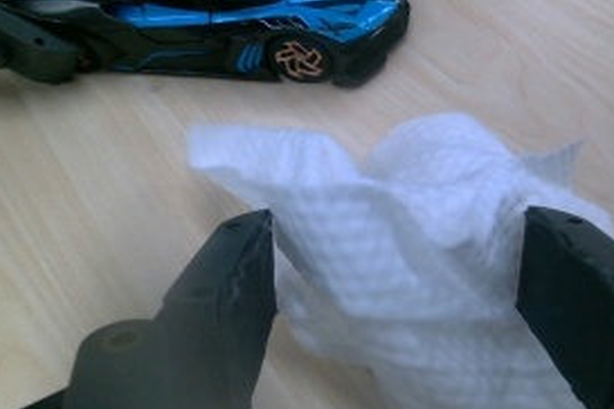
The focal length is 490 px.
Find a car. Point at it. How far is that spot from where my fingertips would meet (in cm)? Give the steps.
Where the fingertips would meet: pixel (395, 252), depth ≈ 11.2 cm
Car: pixel (246, 12), depth ≈ 16.2 cm
Forward = object depth − fingertip depth = 16.2 − 11.2 = 5.0 cm
Right of the fingertips ≈ -4.6 cm
Down from the fingertips ≈ -7.6 cm
Straight-line distance = √(forward² + right² + down²) = √(5.0² + (-4.6)² + (-7.6)²) = 10.2 cm
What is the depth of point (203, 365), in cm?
6.6
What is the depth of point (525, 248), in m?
0.091
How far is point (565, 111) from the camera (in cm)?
15.9
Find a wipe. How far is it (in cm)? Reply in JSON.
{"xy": [399, 225], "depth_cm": 9.1}
